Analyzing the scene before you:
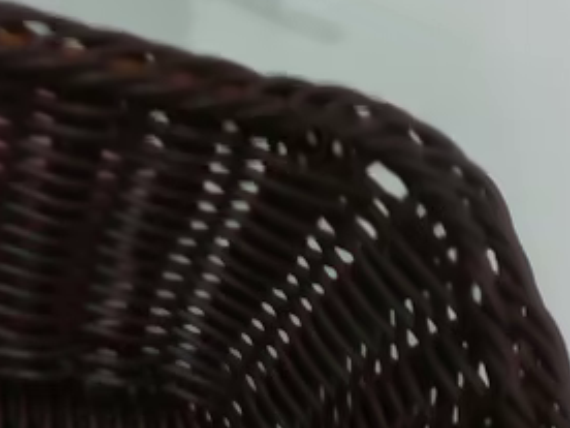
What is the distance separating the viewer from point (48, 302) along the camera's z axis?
0.295 meters

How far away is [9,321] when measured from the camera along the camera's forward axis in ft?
0.975

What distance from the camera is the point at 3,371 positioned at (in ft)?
1.002

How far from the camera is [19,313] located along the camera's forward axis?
29.6cm
